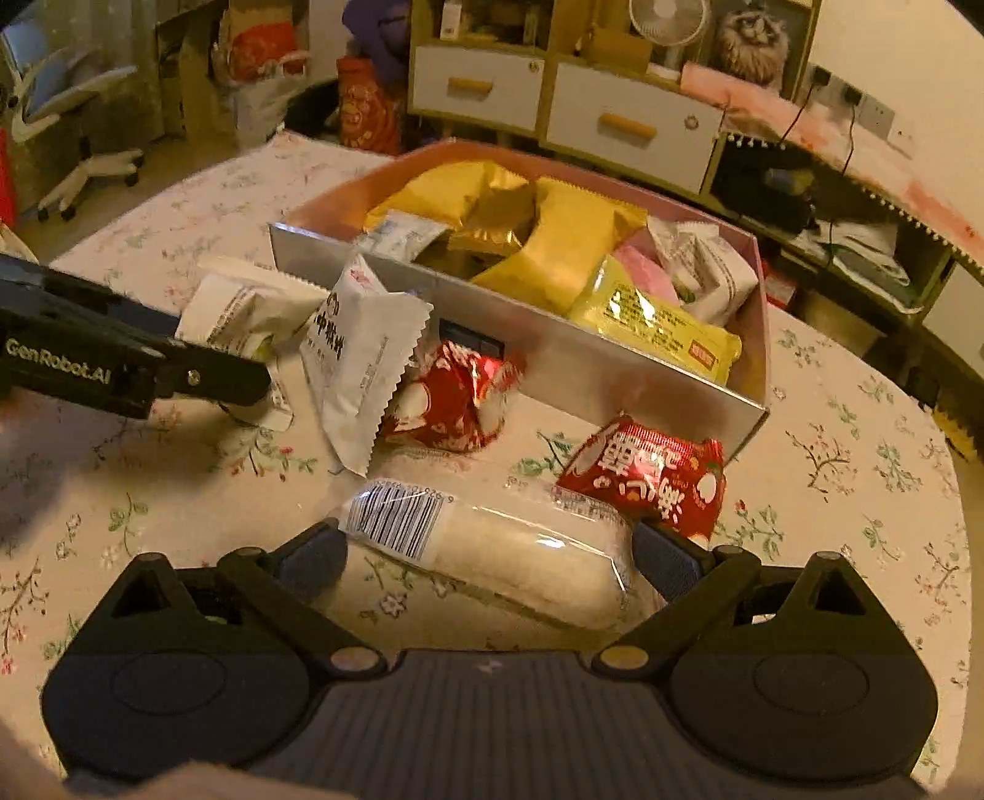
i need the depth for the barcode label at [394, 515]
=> 0.136 meters, roughly.
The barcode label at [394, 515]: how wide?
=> Something like 0.026 meters.
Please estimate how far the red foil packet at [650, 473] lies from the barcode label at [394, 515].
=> Roughly 0.084 meters.
